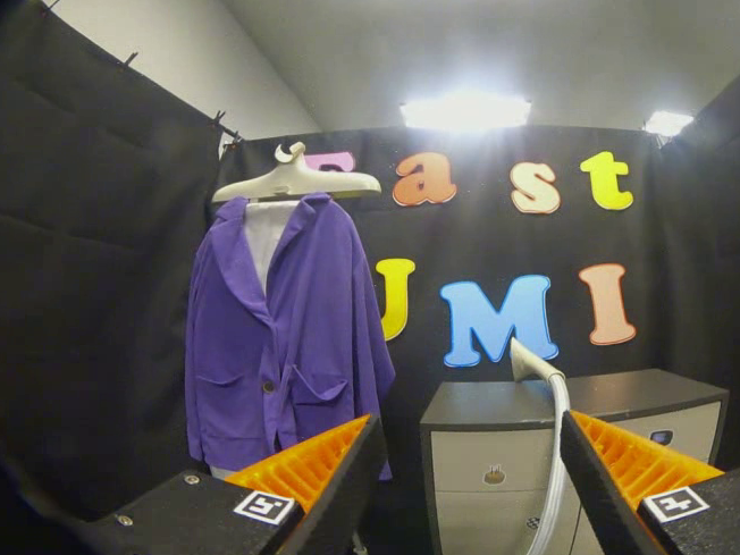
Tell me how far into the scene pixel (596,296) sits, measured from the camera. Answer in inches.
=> Approx. 40.4 in.
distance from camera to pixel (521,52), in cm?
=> Approx. 213.4 cm.
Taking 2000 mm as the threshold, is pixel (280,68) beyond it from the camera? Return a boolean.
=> True
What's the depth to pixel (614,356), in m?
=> Approx. 0.966 m.
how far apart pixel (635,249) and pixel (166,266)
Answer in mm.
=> Approx. 1600 mm.
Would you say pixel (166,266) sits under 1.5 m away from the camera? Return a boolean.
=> True
